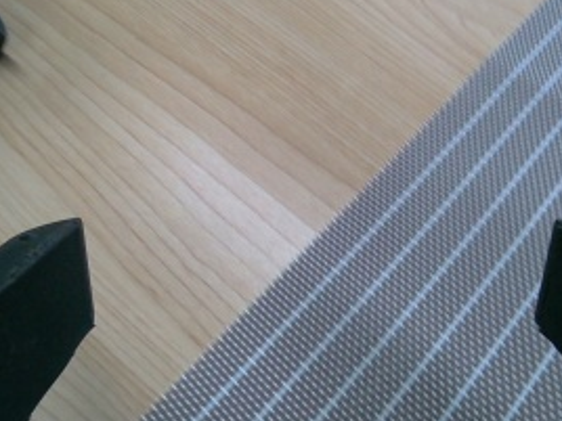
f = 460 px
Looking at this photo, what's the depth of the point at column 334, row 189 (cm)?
16.6
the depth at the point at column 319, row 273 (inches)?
6.0
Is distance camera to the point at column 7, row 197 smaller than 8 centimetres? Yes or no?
No.
